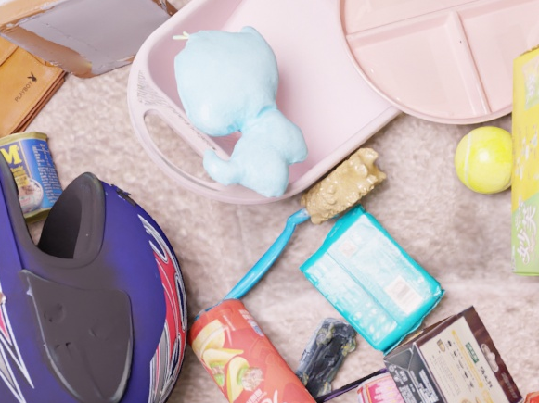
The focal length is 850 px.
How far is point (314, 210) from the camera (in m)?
0.828
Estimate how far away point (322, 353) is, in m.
0.844
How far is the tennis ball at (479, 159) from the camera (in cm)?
82.8
